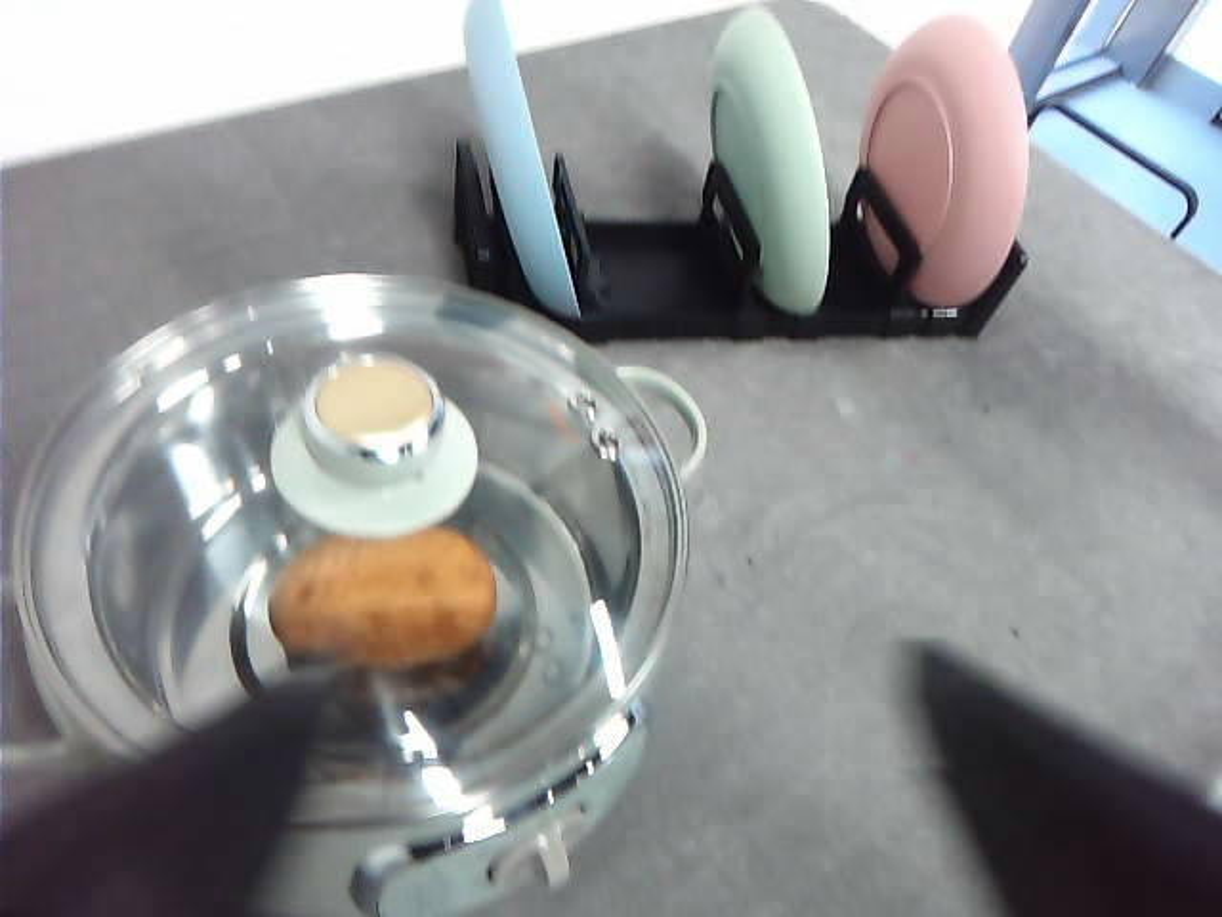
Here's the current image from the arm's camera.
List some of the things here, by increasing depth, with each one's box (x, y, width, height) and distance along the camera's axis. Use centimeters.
- glass pot lid: [13, 275, 672, 546]; 36.1 cm
- blue plate: [464, 0, 115, 317]; 45.7 cm
- green plate: [710, 8, 121, 307]; 52.1 cm
- pink plate: [861, 15, 168, 293]; 56.7 cm
- black dish rack: [454, 141, 573, 201]; 66.0 cm

